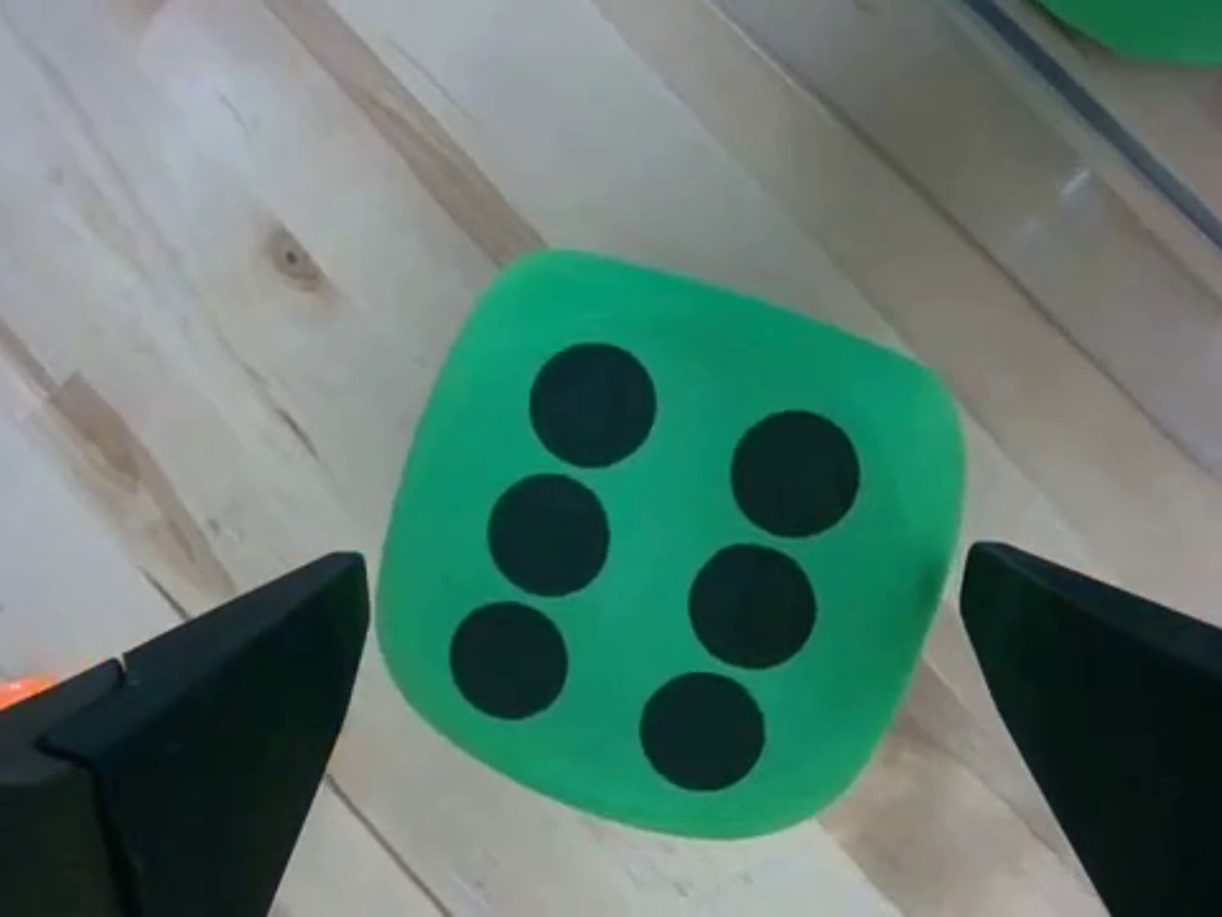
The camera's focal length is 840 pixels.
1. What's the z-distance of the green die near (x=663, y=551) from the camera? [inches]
4.5 in
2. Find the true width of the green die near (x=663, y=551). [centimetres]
7.6 cm
